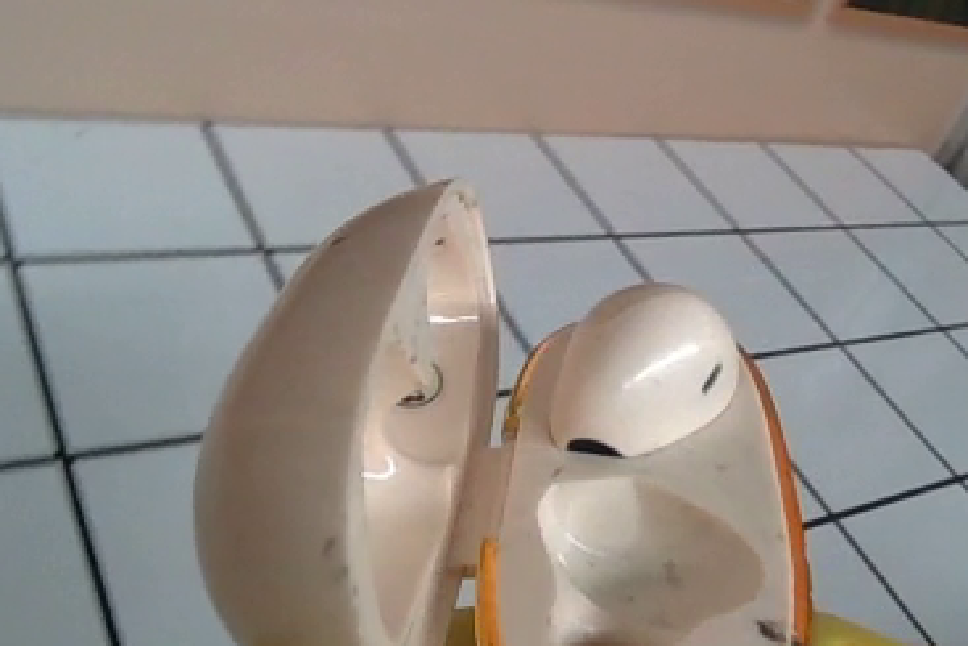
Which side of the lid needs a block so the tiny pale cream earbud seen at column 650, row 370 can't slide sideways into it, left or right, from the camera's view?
right
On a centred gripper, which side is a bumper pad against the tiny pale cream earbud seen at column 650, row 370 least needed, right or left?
left
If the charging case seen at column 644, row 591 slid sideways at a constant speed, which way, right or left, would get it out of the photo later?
left
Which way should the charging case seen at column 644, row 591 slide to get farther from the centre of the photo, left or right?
right
